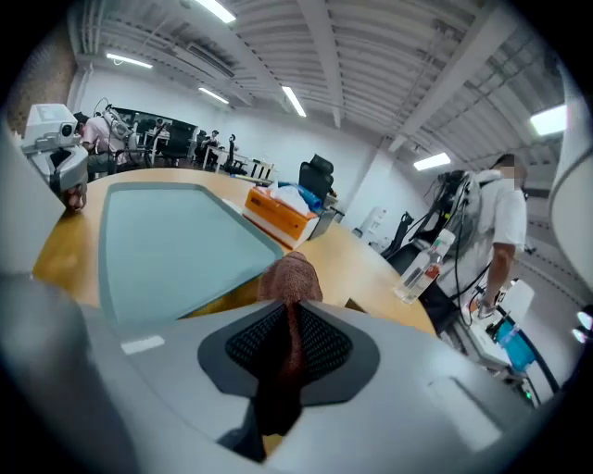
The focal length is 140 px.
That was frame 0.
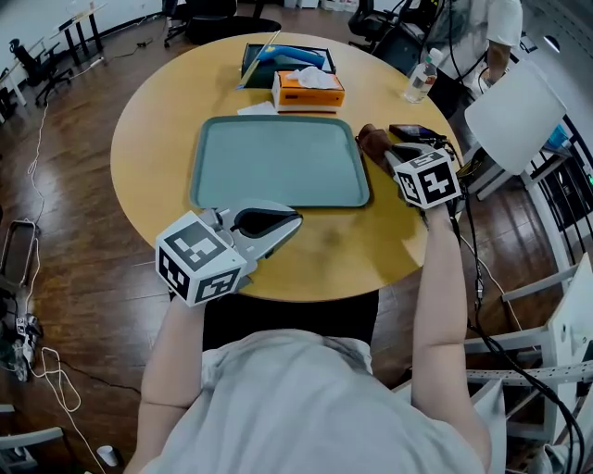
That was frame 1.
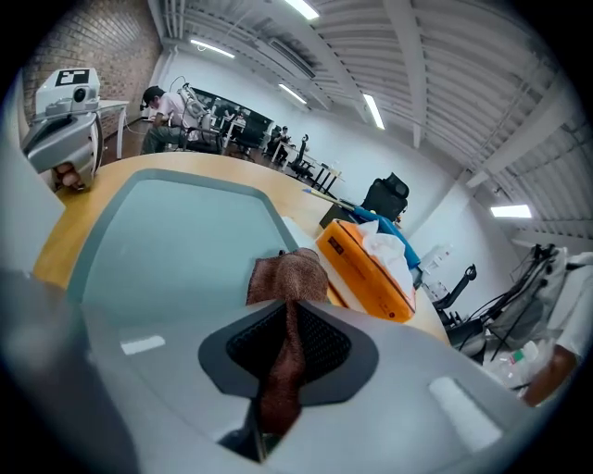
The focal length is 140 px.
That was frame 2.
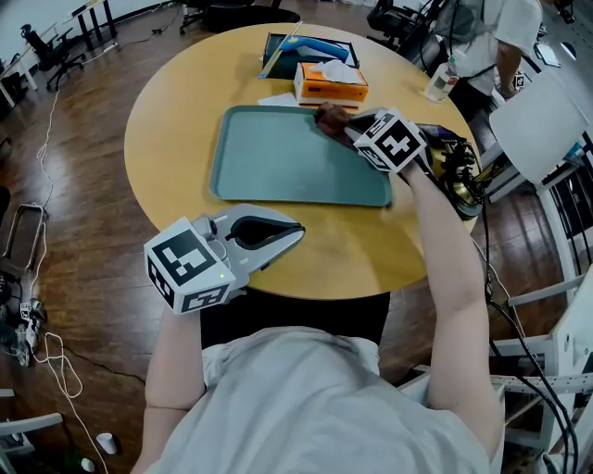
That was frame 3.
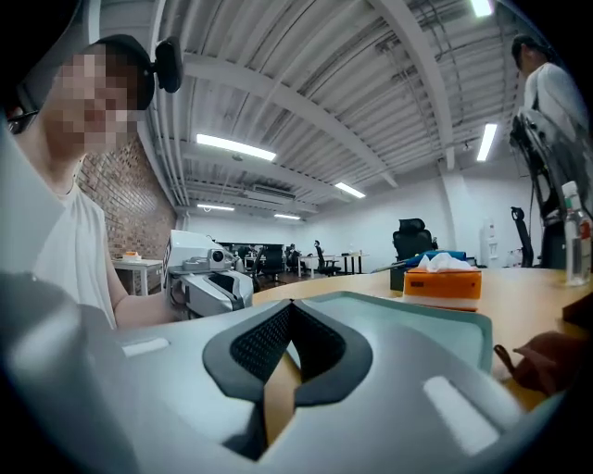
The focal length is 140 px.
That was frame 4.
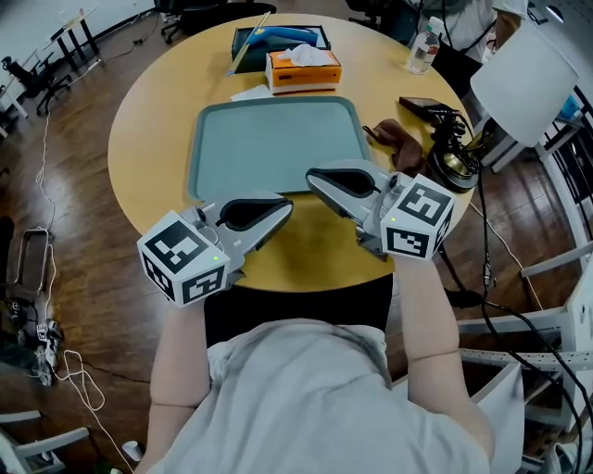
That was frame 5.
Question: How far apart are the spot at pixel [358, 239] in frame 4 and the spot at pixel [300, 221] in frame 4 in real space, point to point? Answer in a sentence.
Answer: The 3D distance between the spot at pixel [358, 239] in frame 4 and the spot at pixel [300, 221] in frame 4 comes to 2.2 m.

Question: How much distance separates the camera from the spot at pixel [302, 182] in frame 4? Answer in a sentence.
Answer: The spot at pixel [302, 182] in frame 4 has a depth from the camera of 3.3 m.

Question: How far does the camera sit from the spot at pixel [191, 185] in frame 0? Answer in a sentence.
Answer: Relative to the camera, the spot at pixel [191, 185] in frame 0 sits at a depth of 0.3 m.

